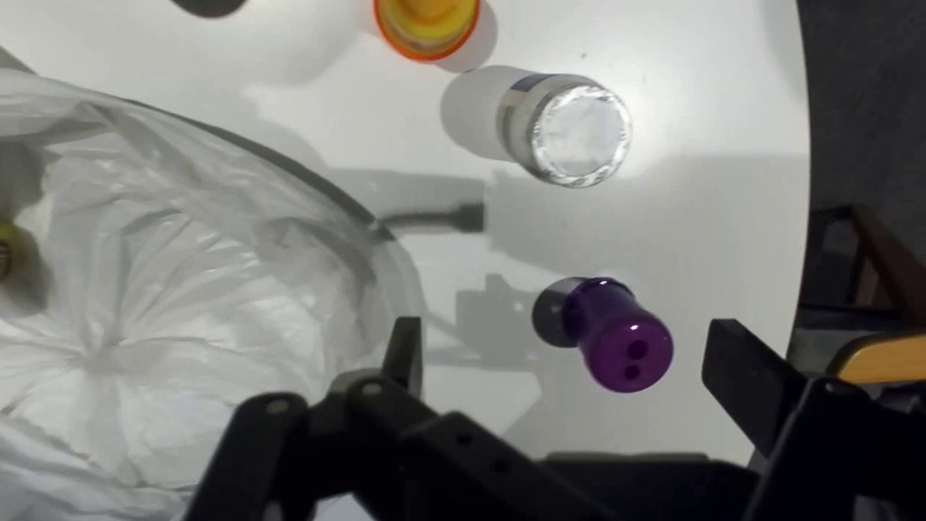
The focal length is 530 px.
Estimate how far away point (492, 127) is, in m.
0.285
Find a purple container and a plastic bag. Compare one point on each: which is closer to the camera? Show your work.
Purple container: pixel (622, 337), depth ≈ 25.9 cm
Plastic bag: pixel (197, 299), depth ≈ 30.0 cm
Depths: 25.9 < 30.0
Closer to the camera: purple container
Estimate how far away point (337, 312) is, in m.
0.287
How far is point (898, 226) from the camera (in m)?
1.170
